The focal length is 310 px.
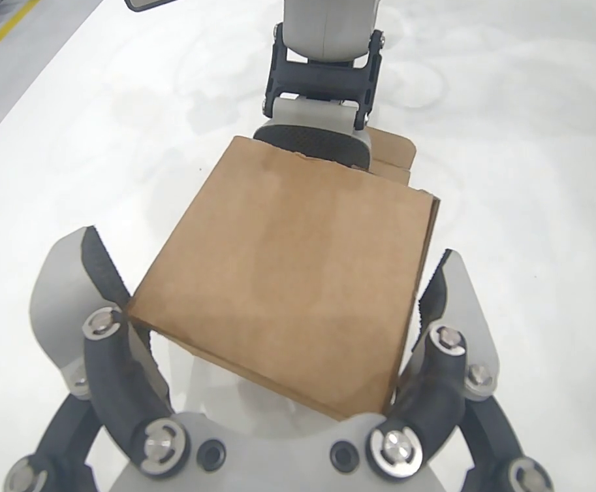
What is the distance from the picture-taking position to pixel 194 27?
300 mm

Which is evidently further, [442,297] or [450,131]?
[450,131]

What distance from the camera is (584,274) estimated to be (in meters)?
0.186

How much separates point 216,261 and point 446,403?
72 millimetres

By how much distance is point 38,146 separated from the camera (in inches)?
8.98

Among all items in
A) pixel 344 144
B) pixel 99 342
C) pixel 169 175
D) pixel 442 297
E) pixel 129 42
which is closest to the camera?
pixel 99 342

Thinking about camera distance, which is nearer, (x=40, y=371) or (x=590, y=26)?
(x=40, y=371)

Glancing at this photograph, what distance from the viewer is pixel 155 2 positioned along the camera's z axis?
0.491 ft

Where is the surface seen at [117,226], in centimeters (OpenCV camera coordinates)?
(-11.8, -1.3, 19.6)

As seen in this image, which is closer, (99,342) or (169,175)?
(99,342)

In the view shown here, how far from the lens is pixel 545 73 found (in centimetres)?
27.4

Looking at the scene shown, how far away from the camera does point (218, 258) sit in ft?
0.318

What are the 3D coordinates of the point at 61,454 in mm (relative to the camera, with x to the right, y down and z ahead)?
(-53, 47, 65)

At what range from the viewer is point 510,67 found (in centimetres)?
27.7

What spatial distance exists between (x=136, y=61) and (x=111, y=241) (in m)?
0.194

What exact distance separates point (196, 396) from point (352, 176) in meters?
0.127

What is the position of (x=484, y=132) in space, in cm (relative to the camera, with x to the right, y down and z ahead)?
(14.3, -8.7, 23.9)

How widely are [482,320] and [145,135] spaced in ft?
0.809

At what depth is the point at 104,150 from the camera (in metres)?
0.226

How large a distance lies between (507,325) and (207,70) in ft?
0.970

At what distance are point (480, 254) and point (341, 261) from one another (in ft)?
0.438

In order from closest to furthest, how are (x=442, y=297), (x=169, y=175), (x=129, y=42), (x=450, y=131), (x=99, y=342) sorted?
1. (x=99, y=342)
2. (x=442, y=297)
3. (x=169, y=175)
4. (x=450, y=131)
5. (x=129, y=42)

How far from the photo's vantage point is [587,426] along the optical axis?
0.148 m
